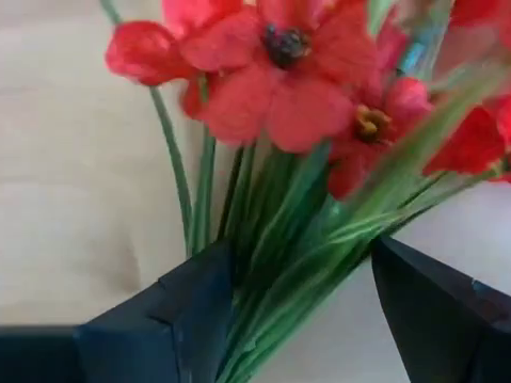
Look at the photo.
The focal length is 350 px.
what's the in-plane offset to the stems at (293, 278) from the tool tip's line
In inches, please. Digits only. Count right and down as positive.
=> (-0.2, +0.2)
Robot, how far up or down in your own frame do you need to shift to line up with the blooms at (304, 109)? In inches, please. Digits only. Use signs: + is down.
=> -1.7
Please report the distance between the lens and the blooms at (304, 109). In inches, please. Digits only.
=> 3.5
